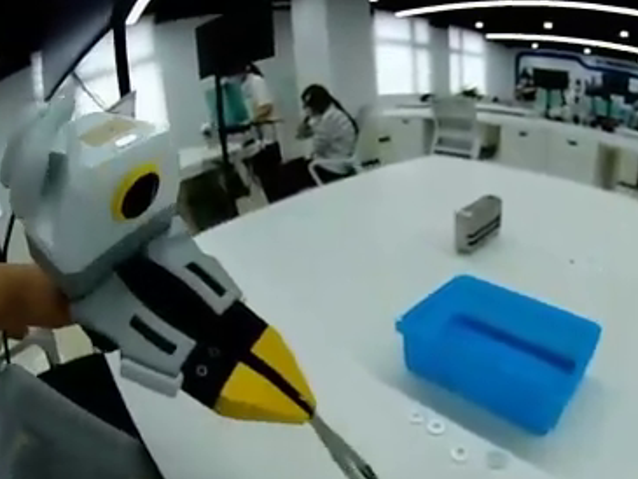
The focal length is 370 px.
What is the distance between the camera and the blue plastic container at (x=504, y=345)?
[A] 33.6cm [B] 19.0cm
A
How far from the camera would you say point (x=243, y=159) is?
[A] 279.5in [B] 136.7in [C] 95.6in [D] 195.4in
C
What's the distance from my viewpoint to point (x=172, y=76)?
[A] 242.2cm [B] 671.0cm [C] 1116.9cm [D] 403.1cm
D
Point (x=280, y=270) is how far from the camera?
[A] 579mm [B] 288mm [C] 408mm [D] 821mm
A
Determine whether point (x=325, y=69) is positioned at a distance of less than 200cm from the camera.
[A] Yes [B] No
B
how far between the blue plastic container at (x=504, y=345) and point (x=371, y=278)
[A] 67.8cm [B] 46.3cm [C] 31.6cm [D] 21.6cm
D
